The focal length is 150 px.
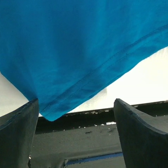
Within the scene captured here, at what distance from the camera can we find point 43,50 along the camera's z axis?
131mm

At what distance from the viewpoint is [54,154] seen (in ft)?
0.638

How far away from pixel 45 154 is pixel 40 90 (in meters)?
0.096

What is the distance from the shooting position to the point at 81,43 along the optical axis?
0.135m

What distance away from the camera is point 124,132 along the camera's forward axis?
116mm

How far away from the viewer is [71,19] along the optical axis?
123mm

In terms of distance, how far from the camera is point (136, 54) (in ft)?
0.491

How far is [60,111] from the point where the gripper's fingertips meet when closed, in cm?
2.3

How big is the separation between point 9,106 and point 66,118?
0.063 metres

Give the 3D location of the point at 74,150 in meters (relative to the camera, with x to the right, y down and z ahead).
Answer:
(-0.013, 0.087, 0.196)

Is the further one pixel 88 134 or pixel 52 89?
pixel 88 134

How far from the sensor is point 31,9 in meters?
0.115

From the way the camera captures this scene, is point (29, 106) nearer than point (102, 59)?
Yes

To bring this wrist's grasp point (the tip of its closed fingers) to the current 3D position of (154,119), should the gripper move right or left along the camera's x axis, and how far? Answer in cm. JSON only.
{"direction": "right", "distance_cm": 5.2}

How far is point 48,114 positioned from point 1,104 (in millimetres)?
49

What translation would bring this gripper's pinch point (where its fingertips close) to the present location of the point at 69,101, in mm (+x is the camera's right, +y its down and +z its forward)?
(-7, -1, 10)

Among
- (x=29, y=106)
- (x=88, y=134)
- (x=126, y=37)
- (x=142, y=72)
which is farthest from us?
(x=88, y=134)

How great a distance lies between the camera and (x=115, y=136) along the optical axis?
0.648 ft

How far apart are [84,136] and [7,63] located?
0.404ft

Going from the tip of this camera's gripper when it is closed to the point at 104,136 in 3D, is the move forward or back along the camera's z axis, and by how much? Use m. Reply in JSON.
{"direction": "forward", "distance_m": 0.045}

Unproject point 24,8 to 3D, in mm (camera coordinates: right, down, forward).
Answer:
(-46, -58, 114)

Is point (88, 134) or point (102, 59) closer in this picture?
point (102, 59)

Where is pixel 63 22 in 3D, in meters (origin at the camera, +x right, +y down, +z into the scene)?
(-0.017, -0.051, 0.123)

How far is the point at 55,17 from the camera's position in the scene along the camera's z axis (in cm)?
12.1

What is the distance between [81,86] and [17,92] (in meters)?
0.065

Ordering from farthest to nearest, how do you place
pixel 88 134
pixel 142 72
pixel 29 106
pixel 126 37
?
pixel 88 134 → pixel 142 72 → pixel 126 37 → pixel 29 106
